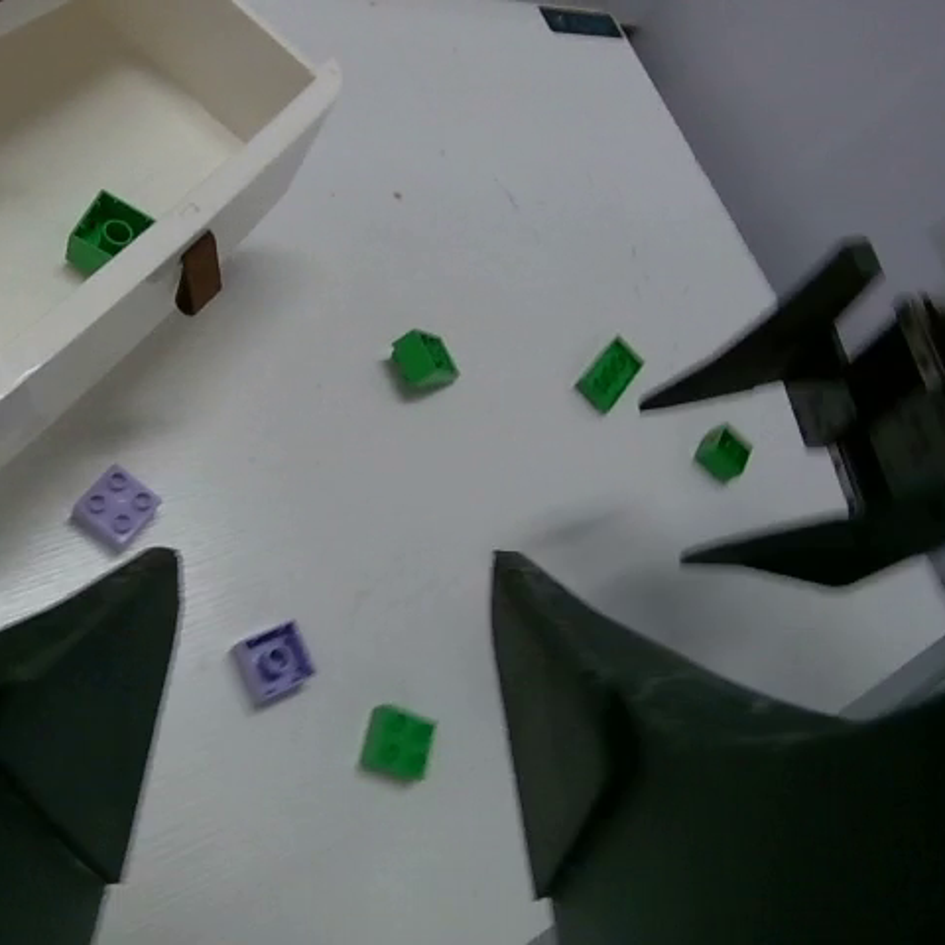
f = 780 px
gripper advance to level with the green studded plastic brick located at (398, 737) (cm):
7.2
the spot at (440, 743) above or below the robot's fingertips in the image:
below
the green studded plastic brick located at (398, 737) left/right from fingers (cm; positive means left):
-2.6
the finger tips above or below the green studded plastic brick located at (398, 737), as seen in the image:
above
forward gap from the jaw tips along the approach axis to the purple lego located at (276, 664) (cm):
10.0
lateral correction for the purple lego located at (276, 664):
left
